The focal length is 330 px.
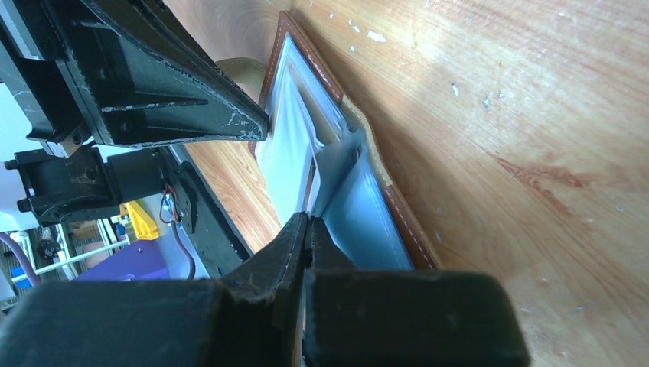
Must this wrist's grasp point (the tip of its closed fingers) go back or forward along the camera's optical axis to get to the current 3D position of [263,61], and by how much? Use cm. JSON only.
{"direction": "forward", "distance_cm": 3.9}

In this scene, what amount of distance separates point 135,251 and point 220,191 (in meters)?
0.544

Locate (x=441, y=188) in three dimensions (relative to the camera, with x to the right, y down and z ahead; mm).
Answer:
(43, 2, 118)

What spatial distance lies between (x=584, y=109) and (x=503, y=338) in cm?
7.6

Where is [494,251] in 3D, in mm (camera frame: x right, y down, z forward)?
(58, 23, 108)

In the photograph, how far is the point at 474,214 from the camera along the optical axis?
0.362ft

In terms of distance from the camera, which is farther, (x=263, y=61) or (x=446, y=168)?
(x=263, y=61)

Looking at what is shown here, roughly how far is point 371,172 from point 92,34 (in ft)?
0.451

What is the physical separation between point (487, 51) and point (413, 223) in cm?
6.1

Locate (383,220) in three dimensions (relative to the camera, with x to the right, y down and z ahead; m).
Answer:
(0.024, 0.015, 0.126)

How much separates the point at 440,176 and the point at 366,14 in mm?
66

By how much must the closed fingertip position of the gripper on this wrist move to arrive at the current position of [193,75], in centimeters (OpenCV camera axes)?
(-5.5, -6.9, 0.7)

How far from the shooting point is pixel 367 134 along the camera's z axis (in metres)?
0.130

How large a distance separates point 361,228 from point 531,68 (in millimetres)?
79

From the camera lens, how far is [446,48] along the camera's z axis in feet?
0.336

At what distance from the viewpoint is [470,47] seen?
0.317ft

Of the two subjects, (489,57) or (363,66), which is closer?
(489,57)

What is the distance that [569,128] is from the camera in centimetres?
8.3

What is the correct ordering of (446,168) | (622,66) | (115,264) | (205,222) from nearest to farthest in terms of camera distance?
(622,66), (446,168), (205,222), (115,264)

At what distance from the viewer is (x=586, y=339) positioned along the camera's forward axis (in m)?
0.093

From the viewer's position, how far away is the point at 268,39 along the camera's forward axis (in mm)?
179

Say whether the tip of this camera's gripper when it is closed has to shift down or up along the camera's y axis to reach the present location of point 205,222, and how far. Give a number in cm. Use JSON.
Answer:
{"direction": "down", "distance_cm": 3.0}

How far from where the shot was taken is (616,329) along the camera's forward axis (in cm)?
8.7

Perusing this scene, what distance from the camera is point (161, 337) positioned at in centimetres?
3.0

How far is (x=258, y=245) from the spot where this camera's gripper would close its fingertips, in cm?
13.9

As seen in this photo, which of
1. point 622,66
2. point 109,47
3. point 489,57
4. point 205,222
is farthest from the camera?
point 205,222
